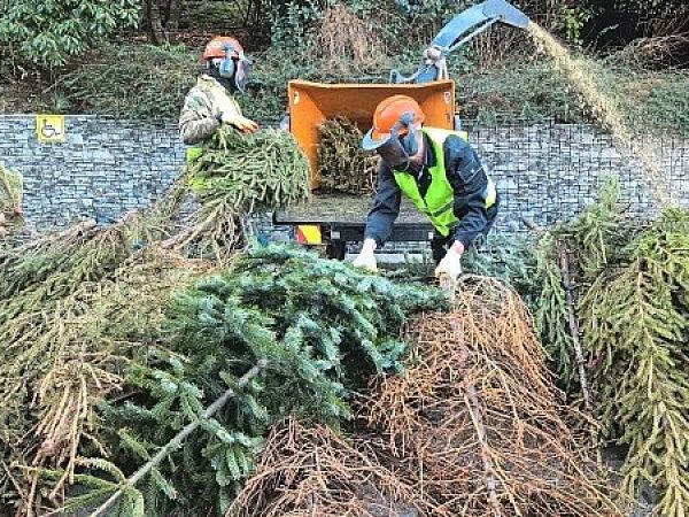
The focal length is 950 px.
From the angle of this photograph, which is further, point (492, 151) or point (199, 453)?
point (492, 151)

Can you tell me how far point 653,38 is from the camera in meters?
12.5

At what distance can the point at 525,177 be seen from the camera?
35.2 ft

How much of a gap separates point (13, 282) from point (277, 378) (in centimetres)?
139

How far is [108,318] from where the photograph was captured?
3.24 m

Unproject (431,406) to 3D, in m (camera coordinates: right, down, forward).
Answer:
(0.28, 0.47, 3.04)

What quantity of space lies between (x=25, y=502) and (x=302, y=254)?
118cm

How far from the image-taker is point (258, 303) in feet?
10.4

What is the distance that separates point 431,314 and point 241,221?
5.64ft

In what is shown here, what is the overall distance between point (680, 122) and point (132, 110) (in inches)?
247

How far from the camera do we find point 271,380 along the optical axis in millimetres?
2963

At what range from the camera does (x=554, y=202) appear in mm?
10676

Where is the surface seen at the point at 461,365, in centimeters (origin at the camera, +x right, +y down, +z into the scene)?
(38, 35, 312)

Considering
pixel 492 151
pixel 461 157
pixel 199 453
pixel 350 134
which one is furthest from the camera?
pixel 492 151

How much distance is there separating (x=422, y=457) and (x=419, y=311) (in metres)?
0.73

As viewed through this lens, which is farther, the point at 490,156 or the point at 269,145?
the point at 490,156

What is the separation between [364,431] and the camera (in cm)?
314

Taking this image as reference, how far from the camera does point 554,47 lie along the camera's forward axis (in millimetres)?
12375

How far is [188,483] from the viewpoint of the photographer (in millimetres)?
2895

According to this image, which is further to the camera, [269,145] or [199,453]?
[269,145]

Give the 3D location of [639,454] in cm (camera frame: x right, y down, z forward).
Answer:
(93, 62, 296)

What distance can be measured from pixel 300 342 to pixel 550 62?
987 centimetres

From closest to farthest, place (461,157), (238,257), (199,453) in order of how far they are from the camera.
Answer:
(199,453) < (238,257) < (461,157)
